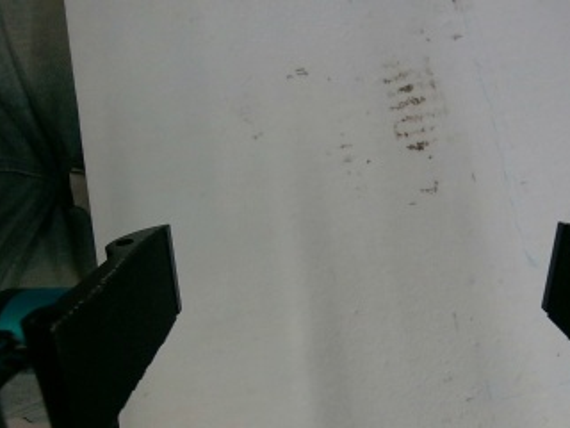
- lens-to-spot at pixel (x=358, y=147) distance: 282 millimeters
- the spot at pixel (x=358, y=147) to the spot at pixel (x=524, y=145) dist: 129 millimeters
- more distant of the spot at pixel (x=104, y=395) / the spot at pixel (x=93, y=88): the spot at pixel (x=93, y=88)
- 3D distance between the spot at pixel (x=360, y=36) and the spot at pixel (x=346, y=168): 105 millimeters
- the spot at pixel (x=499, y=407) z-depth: 260 millimeters
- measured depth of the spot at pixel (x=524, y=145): 281 millimeters
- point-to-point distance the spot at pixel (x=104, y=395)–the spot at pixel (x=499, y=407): 283 millimeters
